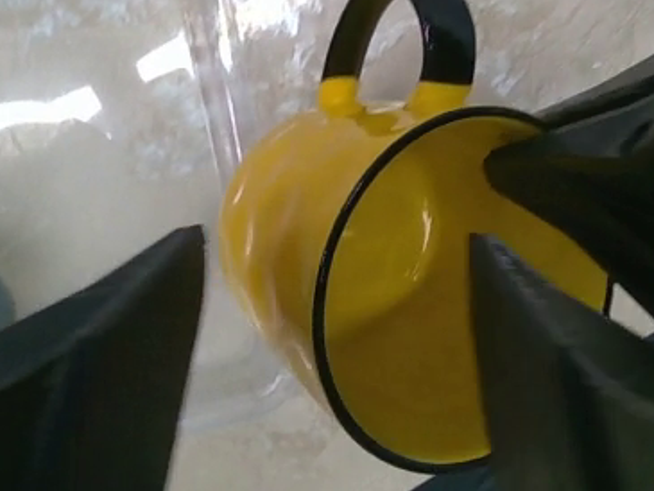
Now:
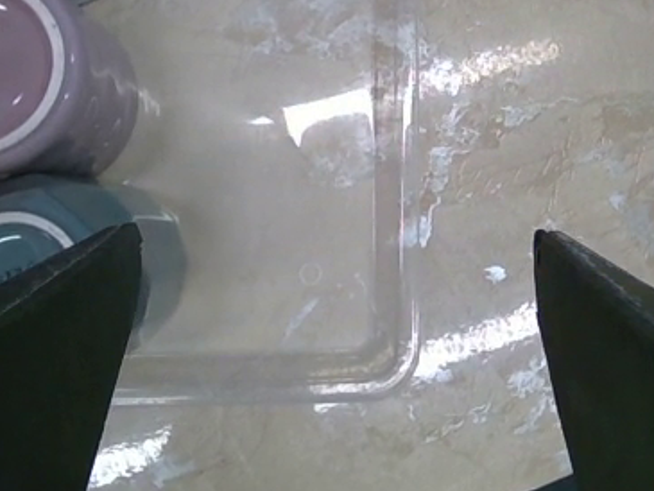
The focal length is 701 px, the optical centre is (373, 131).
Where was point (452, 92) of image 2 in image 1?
[290, 31]
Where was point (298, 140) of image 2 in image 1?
[113, 132]
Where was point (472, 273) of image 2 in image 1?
hidden
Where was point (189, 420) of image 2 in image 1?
hidden
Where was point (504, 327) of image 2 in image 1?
hidden
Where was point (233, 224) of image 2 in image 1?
[59, 248]
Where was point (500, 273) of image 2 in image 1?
hidden
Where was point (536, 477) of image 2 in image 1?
hidden
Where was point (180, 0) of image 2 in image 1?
out of view
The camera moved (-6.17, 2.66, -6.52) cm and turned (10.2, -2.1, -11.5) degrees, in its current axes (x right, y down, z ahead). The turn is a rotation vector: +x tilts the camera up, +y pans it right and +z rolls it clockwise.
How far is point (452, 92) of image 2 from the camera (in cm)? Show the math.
In image 1: (290, 31)
Lens distortion: small
Corrected for the turn = (290, 31) rotated by (-10.2, 2.1, 11.5) degrees = (325, 144)
Shift in x = 325 - 452 = -127 px
Pixels from centre = 325 - 373 = -48 px
Depth = (focal length × move right - pixels from centre × move ahead) / shift = (701 × (-6.17) - (-48) × (-6.52)) / (-127) = (-4325.17 - 312.96) / (-127) = -4638.13 / (-127) = 36.5 cm
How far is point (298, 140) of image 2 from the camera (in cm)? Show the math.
In image 1: (113, 132)
Lens distortion: small
Corrected for the turn = (113, 132) rotated by (-10.2, 2.1, 11.5) degrees = (132, 207)
Shift in x = 132 - 298 = -166 px
Pixels from centre = 132 - 373 = -241 px
Depth = (focal length × move right - pixels from centre × move ahead) / shift = (701 × (-6.17) - (-241) × (-6.52)) / (-166) = (-4325.17 - 1571.32) / (-166) = -5896.49 / (-166) = 35.5 cm
